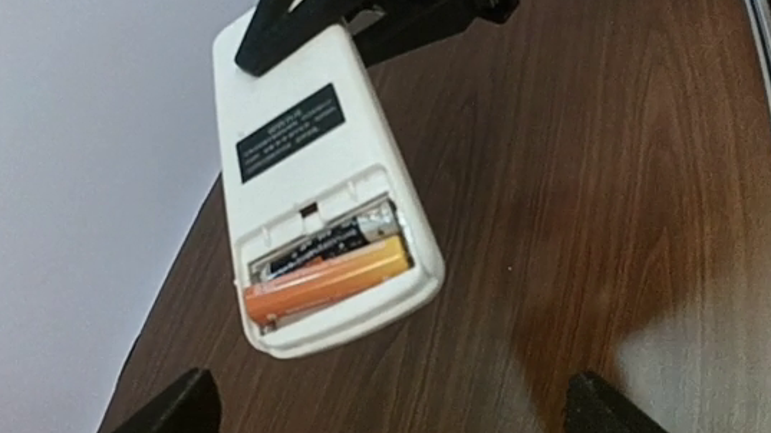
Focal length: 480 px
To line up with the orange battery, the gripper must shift left.
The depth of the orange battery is 0.11 m.
